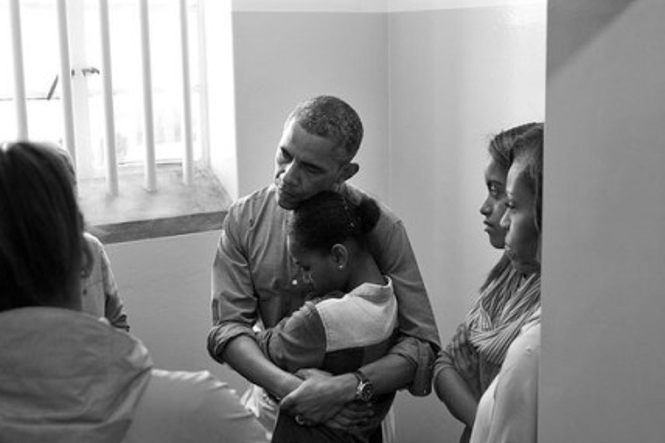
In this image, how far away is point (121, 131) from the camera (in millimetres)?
3328

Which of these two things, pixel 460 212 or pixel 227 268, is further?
pixel 460 212

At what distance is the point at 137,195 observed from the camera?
3.24 metres

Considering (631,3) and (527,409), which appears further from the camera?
(527,409)

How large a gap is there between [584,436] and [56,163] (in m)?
0.79

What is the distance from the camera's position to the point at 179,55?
126 inches

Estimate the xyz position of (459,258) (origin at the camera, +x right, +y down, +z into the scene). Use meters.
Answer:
(0.47, 0.14, 3.12)

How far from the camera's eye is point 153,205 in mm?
3167

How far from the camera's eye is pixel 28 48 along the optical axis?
3.14 m

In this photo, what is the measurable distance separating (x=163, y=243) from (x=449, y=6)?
4.36ft

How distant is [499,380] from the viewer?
1344 millimetres

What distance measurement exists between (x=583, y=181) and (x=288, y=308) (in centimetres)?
131

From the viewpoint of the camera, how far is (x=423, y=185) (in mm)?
3299

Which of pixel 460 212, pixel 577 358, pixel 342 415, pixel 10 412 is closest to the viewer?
pixel 10 412

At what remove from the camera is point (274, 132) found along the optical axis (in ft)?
10.6

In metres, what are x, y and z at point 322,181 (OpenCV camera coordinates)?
(-0.02, -0.10, 2.20)

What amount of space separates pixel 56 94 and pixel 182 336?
99cm

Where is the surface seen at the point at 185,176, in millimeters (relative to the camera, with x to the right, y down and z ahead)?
(-552, -171, 3295)

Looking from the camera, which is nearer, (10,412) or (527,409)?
(10,412)

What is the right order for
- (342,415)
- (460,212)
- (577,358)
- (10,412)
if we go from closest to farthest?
(10,412)
(577,358)
(342,415)
(460,212)

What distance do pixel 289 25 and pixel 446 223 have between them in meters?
0.94

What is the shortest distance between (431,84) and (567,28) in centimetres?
211

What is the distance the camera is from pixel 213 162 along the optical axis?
3.36 metres
